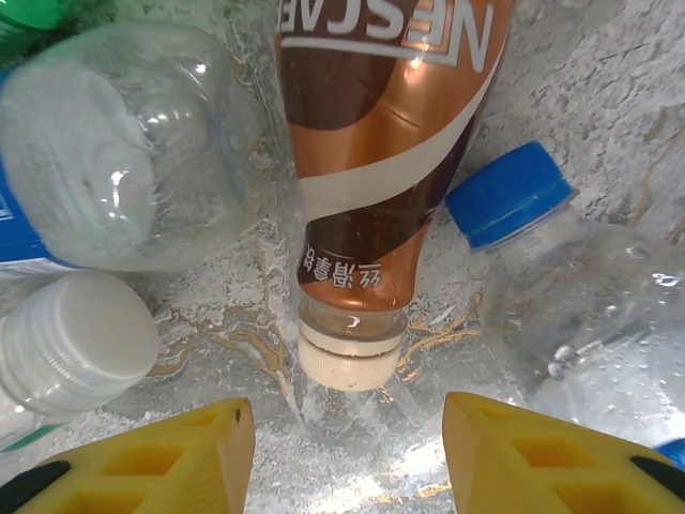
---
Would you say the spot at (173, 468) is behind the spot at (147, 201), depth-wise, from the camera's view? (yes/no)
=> no
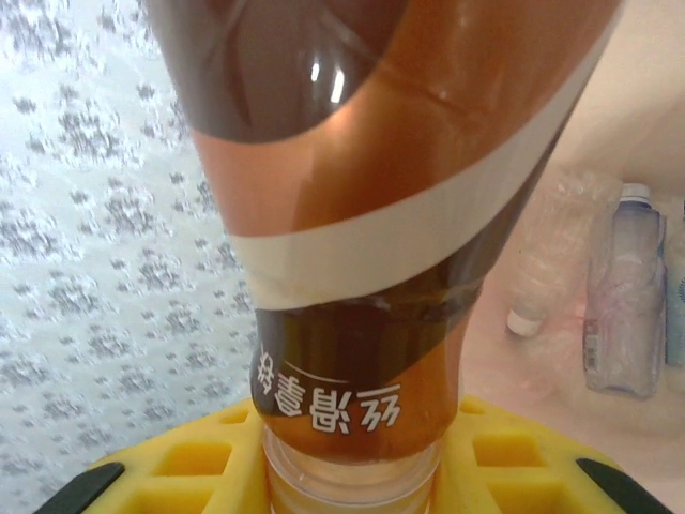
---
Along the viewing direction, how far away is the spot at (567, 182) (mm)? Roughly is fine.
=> roughly 333 millimeters
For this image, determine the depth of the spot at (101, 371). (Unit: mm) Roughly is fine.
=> roughly 519 millimeters
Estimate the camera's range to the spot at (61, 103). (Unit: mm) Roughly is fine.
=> roughly 330 millimeters
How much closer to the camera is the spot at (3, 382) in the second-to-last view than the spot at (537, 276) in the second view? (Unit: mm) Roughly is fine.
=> 268 millimeters
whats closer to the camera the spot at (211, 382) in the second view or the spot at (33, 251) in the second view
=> the spot at (33, 251) in the second view
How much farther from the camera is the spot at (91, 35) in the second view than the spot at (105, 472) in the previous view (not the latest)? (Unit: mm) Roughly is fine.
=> 251 millimeters
